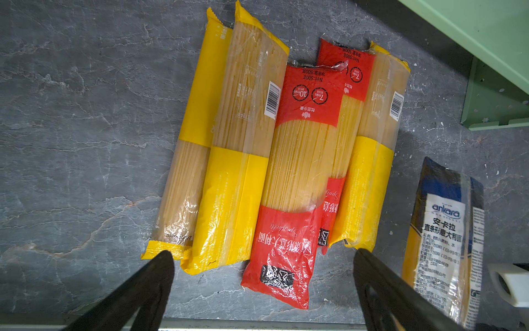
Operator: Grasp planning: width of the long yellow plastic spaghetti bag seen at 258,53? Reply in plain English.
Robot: 0.070 meters, roughly.
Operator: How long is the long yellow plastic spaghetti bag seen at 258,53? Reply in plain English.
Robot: I'd guess 0.254 meters.
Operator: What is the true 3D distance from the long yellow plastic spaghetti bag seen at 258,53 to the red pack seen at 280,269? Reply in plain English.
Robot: Close to 0.239 meters.
